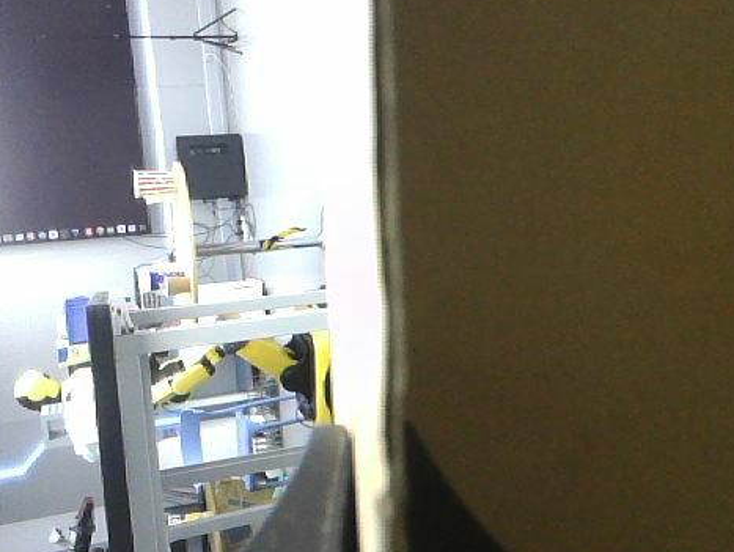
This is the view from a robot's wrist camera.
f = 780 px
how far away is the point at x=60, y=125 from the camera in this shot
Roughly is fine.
Close to 529 centimeters.
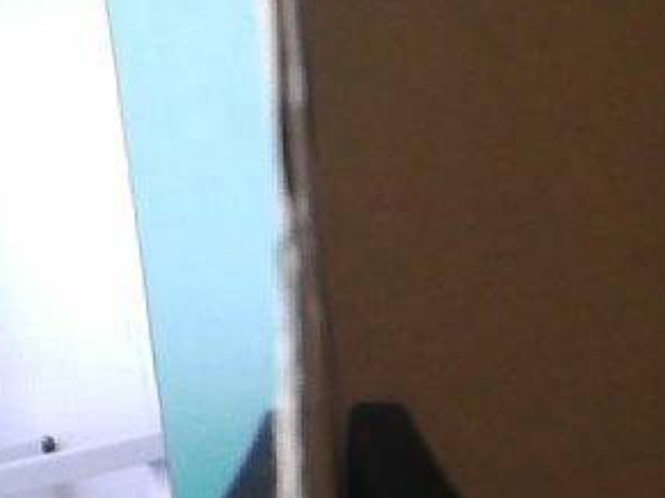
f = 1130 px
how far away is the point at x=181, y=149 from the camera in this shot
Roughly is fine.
Close to 54 centimeters.
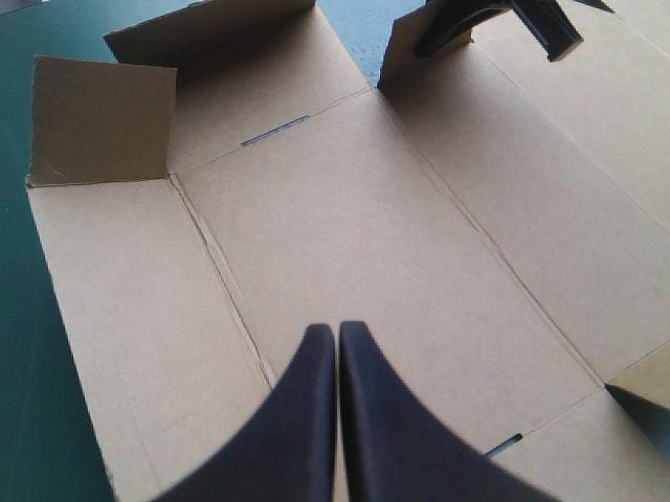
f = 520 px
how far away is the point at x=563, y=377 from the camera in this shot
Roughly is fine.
Close to 32 centimeters.
